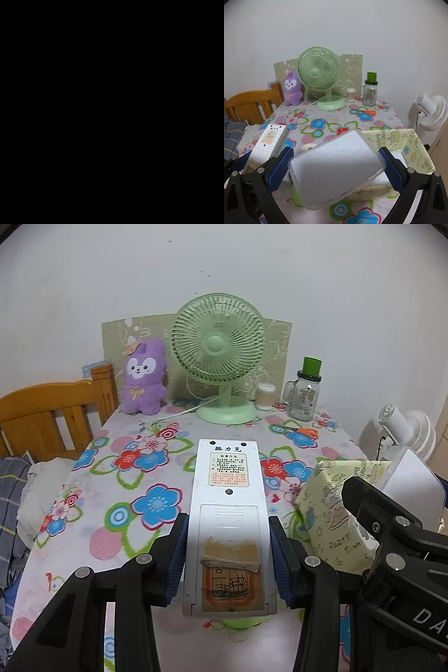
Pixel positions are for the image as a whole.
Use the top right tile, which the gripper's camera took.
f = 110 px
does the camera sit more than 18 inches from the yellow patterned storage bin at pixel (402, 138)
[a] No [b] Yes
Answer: a
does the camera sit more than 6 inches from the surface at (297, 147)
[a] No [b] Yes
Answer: b
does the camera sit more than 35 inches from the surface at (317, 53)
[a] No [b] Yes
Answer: a
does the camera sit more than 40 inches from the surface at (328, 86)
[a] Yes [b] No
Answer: b
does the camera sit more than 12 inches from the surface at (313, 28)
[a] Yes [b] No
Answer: a
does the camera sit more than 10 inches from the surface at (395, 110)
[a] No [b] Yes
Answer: b
